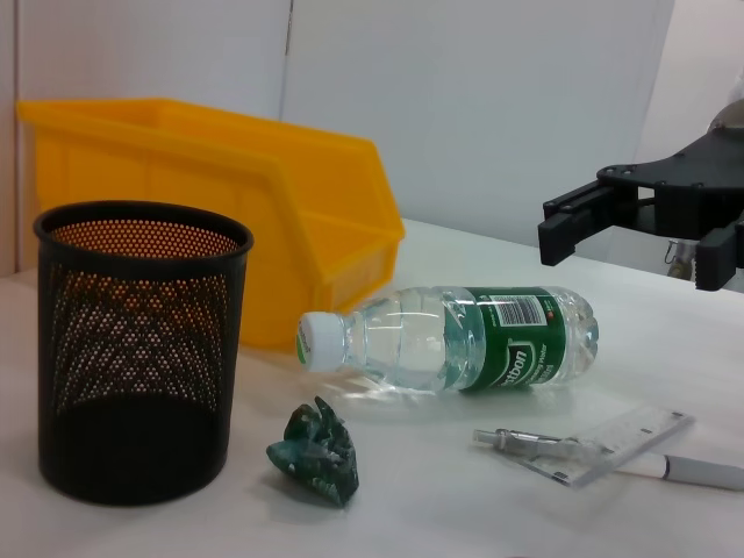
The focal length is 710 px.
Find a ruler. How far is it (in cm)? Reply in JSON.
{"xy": [629, 435], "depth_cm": 37.6}
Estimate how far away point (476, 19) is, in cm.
74.7
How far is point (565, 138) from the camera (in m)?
0.763
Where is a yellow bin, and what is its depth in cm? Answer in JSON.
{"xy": [308, 188], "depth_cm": 52.7}
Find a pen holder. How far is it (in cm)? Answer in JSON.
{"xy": [141, 279], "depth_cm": 25.3}
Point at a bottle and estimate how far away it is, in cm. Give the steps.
Position in the image: (424, 337)
Endpoints: (297, 338), (598, 338)
Size in pixels = 598 - 297 = 301 px
Real size ≈ 17.7 cm
Depth = focal length · real size / size in pixels = 710 · 17.7 / 301 = 41.8 cm
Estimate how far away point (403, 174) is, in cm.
81.8
